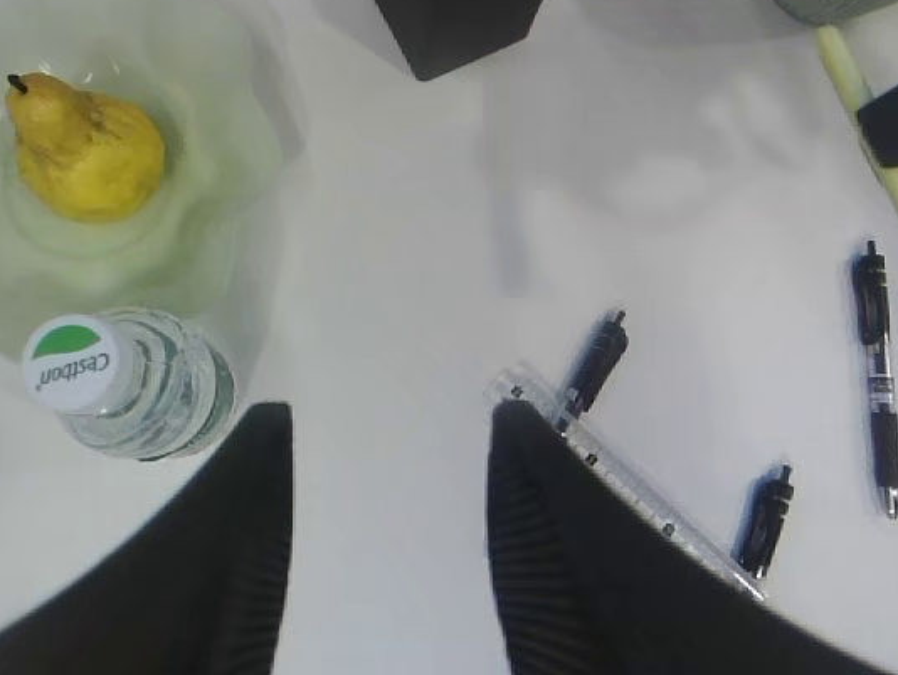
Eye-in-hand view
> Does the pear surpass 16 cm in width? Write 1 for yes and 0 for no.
0
